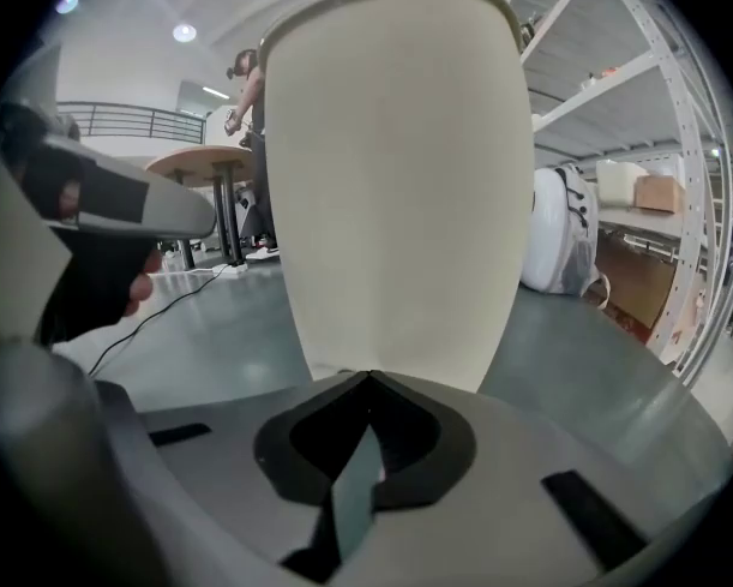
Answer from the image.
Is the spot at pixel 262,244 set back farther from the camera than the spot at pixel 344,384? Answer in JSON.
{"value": true}
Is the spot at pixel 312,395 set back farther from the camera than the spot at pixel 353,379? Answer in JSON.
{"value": false}
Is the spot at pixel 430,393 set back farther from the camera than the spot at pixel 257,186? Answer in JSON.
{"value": false}
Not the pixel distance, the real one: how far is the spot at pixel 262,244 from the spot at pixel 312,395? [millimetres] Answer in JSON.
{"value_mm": 1976}
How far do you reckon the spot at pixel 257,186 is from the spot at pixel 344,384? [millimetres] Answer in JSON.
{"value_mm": 1226}
